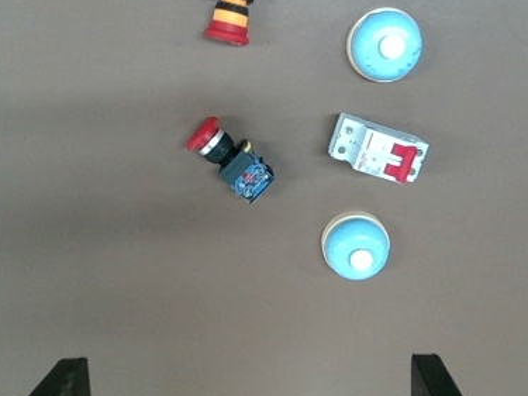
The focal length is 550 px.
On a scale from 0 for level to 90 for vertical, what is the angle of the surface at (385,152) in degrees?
6
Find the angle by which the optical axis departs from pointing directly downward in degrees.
17
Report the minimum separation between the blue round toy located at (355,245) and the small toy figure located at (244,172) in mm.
69
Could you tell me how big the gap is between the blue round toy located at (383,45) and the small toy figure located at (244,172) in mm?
111
